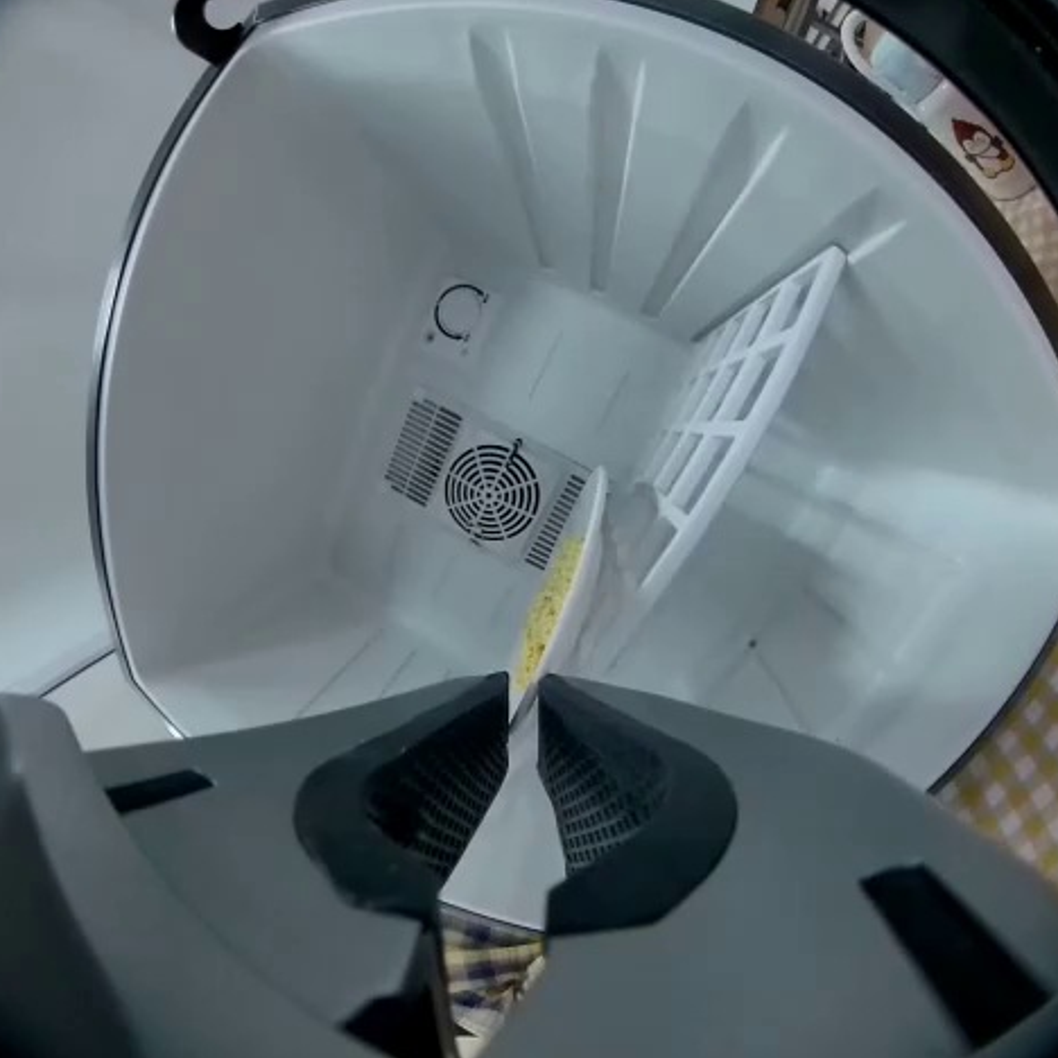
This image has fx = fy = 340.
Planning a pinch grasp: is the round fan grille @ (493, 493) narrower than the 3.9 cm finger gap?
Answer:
No.
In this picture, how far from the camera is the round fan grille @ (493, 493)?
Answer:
Around 28.3 cm.
